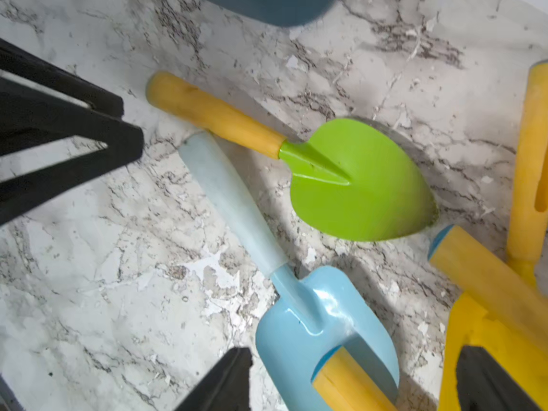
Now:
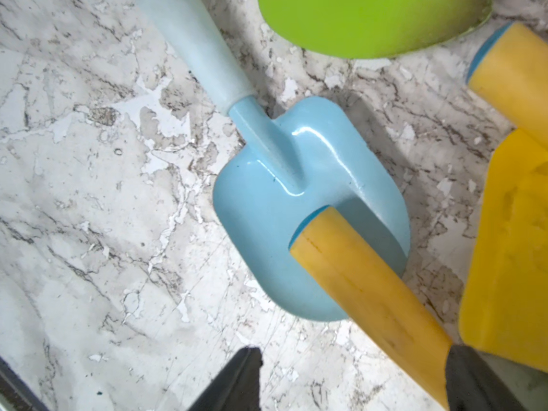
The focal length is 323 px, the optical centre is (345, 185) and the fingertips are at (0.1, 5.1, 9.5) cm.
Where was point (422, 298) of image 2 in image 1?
out of view
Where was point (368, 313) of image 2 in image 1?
out of view
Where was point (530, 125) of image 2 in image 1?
[471, 291]
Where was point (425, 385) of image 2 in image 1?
out of view
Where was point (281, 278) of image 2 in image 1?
[304, 404]
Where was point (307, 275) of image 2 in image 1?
[324, 403]
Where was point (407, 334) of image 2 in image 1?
out of view
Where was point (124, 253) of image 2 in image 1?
[181, 380]
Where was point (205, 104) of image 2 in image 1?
[251, 265]
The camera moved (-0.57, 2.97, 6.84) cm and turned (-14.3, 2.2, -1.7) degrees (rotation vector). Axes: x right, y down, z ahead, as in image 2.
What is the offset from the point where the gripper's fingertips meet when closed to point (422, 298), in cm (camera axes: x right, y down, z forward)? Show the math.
Match in image 1: out of view, so can't triangulate
Depth by eye ≈ 14.3 cm
Right of the camera ≈ 3.4 cm
Down from the camera ≈ 4.6 cm
Offset = (right, down, depth) − fingertips = (3.4, 4.6, 14.3) − (0.1, 5.1, 9.5) = (3.3, -0.5, 4.8) cm
Between the fingers? no
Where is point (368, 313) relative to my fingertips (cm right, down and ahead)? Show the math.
Match in image 1: out of view, so can't triangulate
Depth by eye ≈ 11.8 cm
Right of the camera ≈ 0.9 cm
Down from the camera ≈ 4.4 cm
Offset = (right, down, depth) − fingertips = (0.9, 4.4, 11.8) − (0.1, 5.1, 9.5) = (0.8, -0.7, 2.3) cm
Between the fingers? no
